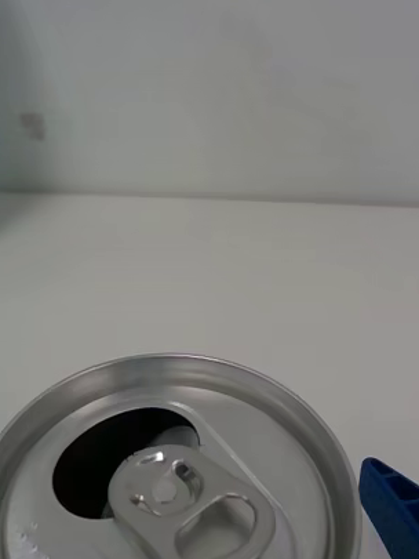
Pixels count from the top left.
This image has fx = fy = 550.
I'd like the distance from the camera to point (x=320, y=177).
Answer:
around 37.0 cm
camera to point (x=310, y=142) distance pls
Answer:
around 35.9 cm
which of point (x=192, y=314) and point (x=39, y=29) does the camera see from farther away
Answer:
point (x=39, y=29)
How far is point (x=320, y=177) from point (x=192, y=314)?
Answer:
around 15.2 cm
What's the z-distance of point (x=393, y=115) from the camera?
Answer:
around 34.6 cm
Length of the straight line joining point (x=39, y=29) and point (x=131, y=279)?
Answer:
around 17.0 cm
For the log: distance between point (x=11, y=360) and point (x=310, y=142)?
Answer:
around 23.1 cm
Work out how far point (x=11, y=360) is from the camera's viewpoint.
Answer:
around 23.9 cm
